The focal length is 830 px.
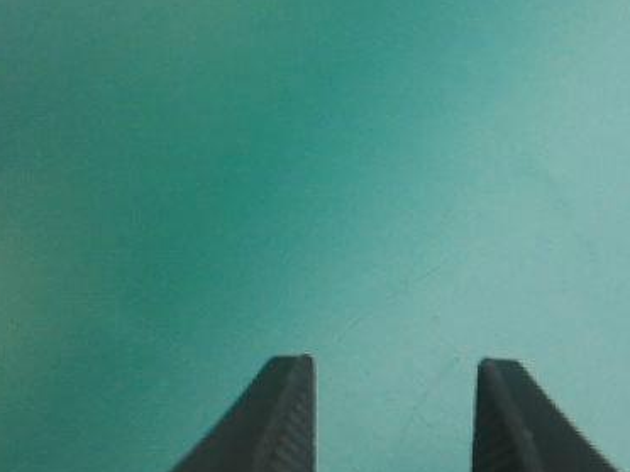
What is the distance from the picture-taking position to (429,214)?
0.417m

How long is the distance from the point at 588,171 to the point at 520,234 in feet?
0.161

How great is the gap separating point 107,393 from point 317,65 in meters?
0.197

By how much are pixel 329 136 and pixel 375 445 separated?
0.157 meters

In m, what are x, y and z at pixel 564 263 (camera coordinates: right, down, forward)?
(0.122, 0.013, 0.401)

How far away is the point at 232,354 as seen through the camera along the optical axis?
1.325 ft

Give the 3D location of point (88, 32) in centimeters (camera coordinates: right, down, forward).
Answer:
(-12.4, -11.2, 47.0)

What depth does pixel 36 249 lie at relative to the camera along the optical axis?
0.432 meters

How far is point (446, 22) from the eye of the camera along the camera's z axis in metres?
0.450

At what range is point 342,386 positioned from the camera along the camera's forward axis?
39.4cm

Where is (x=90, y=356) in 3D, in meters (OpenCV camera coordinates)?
(-0.105, 0.057, 0.411)

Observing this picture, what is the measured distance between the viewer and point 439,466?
1.241 feet

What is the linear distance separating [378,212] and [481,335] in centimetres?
8.0

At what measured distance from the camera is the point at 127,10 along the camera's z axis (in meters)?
0.473

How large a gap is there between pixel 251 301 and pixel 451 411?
0.356 ft

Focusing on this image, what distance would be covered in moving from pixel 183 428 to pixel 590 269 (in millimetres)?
206

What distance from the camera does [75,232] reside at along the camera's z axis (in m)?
0.432

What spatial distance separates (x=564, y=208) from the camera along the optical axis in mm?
410
